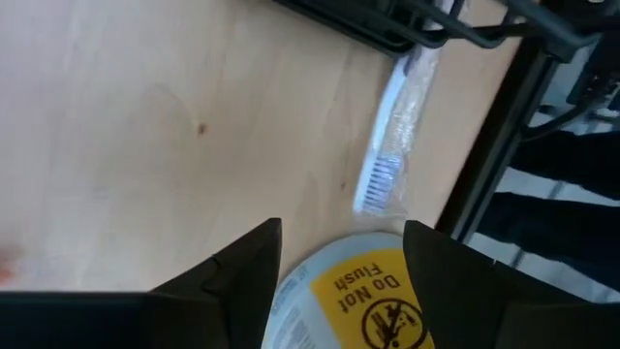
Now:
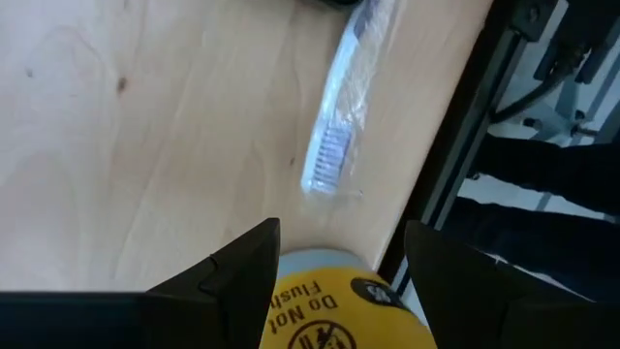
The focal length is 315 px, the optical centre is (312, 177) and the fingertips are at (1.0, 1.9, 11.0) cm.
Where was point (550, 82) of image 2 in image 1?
[583, 108]
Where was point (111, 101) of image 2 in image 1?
[193, 142]
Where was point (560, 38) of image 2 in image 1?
[593, 67]
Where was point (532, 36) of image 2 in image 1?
[563, 58]
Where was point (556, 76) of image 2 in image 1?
[589, 102]
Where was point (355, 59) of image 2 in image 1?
[403, 96]
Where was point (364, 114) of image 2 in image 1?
[411, 143]
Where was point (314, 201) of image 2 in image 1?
[365, 220]
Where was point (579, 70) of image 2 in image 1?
[613, 97]
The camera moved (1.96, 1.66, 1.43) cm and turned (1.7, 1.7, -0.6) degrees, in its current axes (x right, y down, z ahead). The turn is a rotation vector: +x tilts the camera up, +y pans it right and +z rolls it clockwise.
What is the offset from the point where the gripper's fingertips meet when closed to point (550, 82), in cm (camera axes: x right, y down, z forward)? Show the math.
In image 1: (583, 108)
Lens distortion: small
Without the rotation = (583, 108) rotated by (-1.7, -1.7, 0.6) degrees = (566, 122)
Disparity in y = 122 − 82 = 40 px
Pixels from centre = 122 − 177 = -55 px
Depth = (focal length × move down − pixels from centre × move ahead) / disparity = (315 × 1.66 − (-55) × 1.43) / 40 = (522.9 − (-78.65)) / 40 = 601.55 / 40 = 15.0 cm
Right of the camera ≈ 11.5 cm
Down from the camera ≈ -4.6 cm
From the fingertips = (right, down, depth) − fingertips = (11.5, -4.6, 15.0) − (1.0, 1.9, 11.0) = (10.5, -6.5, 4.0) cm
Between the fingers? no
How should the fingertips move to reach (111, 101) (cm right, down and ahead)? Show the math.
In image 1: (193, 142)
Lens distortion: small
Without the rotation = (193, 142) rotated by (-1.7, -1.7, 0.6) degrees = (183, 150)
Disparity in x = 183 − 111 = 72 px
Pixels from centre = 183 − 312 = -129 px
Depth = (focal length × move right − pixels from centre × move ahead) / disparity = (315 × 1.96 − (-129) × 1.43) / 72 = (617.4 − (-184.47)) / 72 = 801.87 / 72 = 11.1 cm
Right of the camera = (x − centre x) × depth / focal length = (111 − 312) × 11.1 / 315 = -7.1 cm
Down from the camera = (y − centre y) × depth / focal length = (101 − 177) × 11.1 / 315 = -2.7 cm
From the fingertips = (right, down, depth) − fingertips = (-7.1, -2.7, 11.1) − (1.0, 1.9, 11.0) = (-8.1, -4.6, 0.1) cm
Between the fingers? no
